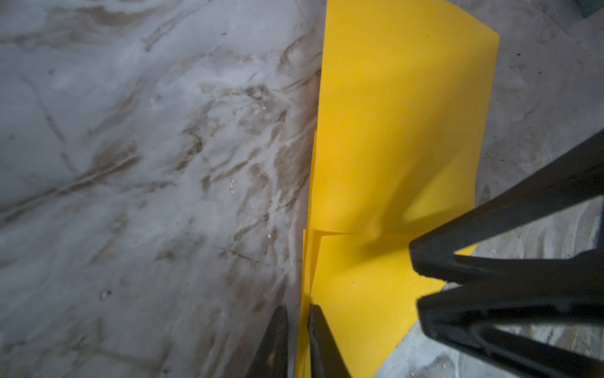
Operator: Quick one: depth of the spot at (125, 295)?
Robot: 0.086 m
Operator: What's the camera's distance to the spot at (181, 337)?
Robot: 0.089 m
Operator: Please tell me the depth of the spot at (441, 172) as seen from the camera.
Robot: 0.118 m
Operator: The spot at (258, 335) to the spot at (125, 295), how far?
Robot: 0.057 m
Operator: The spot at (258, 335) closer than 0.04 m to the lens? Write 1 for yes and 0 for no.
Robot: 0
